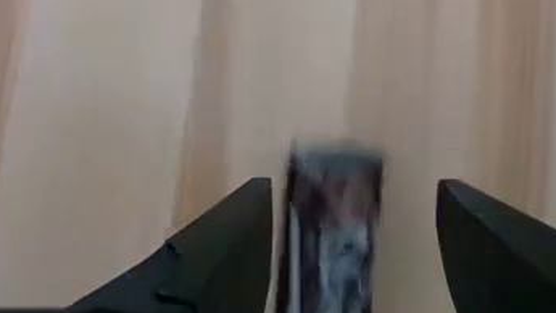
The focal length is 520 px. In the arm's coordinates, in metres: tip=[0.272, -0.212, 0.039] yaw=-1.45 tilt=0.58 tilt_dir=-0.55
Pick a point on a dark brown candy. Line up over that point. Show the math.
Dark brown candy: pixel (329, 267)
Going straight down, the gripper lands at: (300, 192)
Error right in the image ≈ 0.007 m
Error up in the image ≈ -0.020 m
Image right, in the arm's axes = (cos(yaw), sin(yaw)) = (cos(-1.45), sin(-1.45)) = (0.121, -0.993)
Image up, in the arm's axes = (-sin(yaw), cos(yaw)) = (0.993, 0.121)
Move = error right * image right + error up * image up = 0.007 * (0.121, -0.993) + (-0.020) * (0.993, 0.121) = (-0.019, -0.009) m
Target = tip + move = (0.272, -0.212) + (-0.019, -0.009) = (0.253, -0.221) m
Distance to move = sqrt((-0.019)^2 + (-0.009)^2) = 0.021 m
Already lined up (within 0.02 m)? 0.021 >= 0.02, so no
